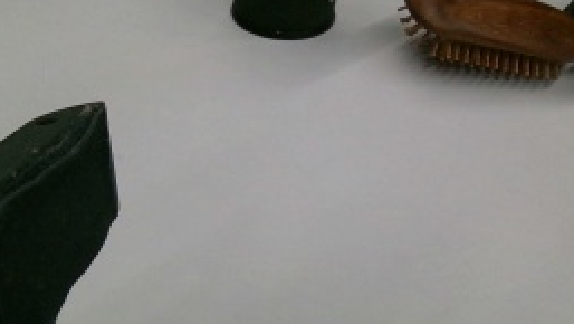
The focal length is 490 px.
Which is farther away in this picture, pixel (x=324, y=264) or pixel (x=226, y=179)?

pixel (x=226, y=179)

How far back from the lens is pixel (x=166, y=16), in cm?

37.2

How far would I have to move to get from pixel (x=83, y=260) to pixel (x=226, y=179) in a straight line, in cm?

17.3

Pixel (x=175, y=70) is how far from the camera, in cm?

32.1

What's nearer the camera in this picture, pixel (x=291, y=222) or pixel (x=83, y=260)?

pixel (x=83, y=260)

Depth of pixel (x=365, y=296) from the viewer, in cm?

21.0

Let me check the distance from pixel (x=324, y=264) to pixel (x=175, y=70). (Unit: cm)

17.2

